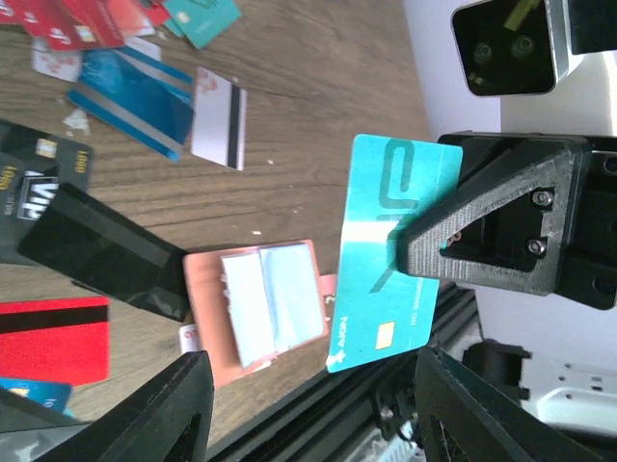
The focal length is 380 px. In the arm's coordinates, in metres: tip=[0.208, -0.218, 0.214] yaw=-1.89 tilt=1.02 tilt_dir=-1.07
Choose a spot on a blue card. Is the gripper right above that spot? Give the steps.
Blue card: at (384, 307)
Where the gripper would land: (66, 345)
Error right in the image ≈ 0.051 m
Error up in the image ≈ 0.018 m
Image right, in the arm's axes = (cos(yaw), sin(yaw)) = (cos(-1.89), sin(-1.89)) = (-0.314, -0.949)
Image up, in the arm's axes = (-sin(yaw), cos(yaw)) = (0.949, -0.314)
Move = error right × image right + error up × image up = 0.051 × (-0.314, -0.949) + 0.018 × (0.949, -0.314) = (0.001, -0.054) m
New position = tip + move = (0.208, -0.218) + (0.001, -0.054) = (0.209, -0.272) m
Length of the move = √(0.001² + (-0.054)²) = 0.054 m
Lined up (within 0.02 m)? 0.054 ≥ 0.02, so no
